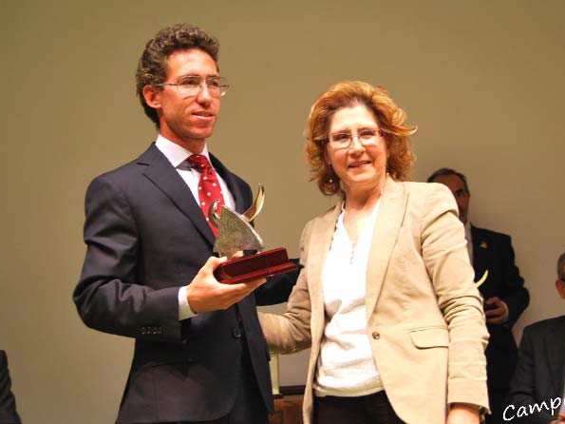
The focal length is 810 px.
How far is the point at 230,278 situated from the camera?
188 cm

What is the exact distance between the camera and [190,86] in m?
2.24

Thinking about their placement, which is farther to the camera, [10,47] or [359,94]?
[10,47]

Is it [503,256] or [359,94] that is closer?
[359,94]

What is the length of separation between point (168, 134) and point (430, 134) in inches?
105

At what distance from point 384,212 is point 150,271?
2.17 ft

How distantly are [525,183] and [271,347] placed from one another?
2.76m

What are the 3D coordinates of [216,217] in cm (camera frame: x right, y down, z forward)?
(-16, 1, 203)

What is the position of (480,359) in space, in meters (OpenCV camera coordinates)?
(0.50, 0.37, 2.03)

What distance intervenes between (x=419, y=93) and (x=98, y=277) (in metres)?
3.05

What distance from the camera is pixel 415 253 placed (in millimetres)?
2165

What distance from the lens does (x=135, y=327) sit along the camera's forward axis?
196cm

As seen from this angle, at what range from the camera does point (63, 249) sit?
4.47 metres

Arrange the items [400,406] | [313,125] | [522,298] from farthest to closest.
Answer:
[522,298] → [313,125] → [400,406]

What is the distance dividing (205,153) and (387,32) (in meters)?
2.64

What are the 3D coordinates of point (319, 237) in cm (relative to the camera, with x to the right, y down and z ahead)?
(11, 7, 238)

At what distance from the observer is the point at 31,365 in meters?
4.36

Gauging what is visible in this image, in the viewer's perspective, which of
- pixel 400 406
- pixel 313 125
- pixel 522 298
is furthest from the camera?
pixel 522 298

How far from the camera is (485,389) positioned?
2.03 m

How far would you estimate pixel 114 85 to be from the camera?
15.0 ft

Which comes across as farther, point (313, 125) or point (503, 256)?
point (503, 256)

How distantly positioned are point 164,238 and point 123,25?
2800 millimetres

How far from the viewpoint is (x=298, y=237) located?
4.57m
